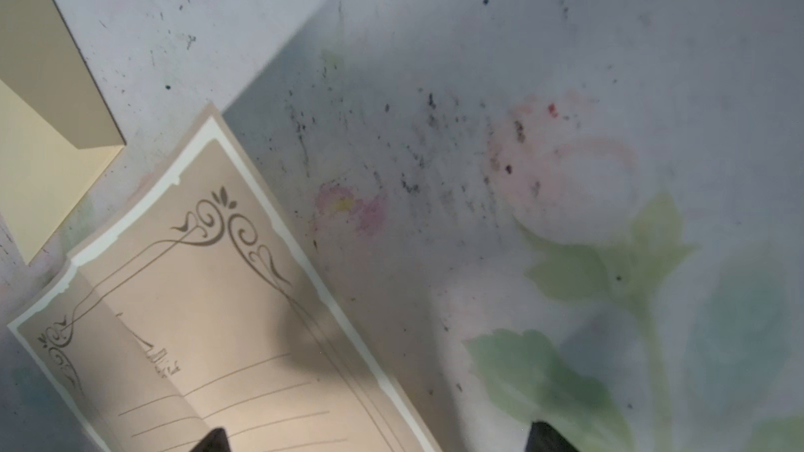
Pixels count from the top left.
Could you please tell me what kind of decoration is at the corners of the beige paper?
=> Dark, curling scrollwork
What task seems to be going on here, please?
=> Possibly handling a letter and envelope
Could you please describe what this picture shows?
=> A folded beige sheet with a decorative border and a pale yellow paper item, possibly an envelope, lie on a worn, stained surface with a faded floral print.
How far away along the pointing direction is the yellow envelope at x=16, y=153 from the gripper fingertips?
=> 128 millimetres.
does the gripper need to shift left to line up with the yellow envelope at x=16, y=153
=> Yes.
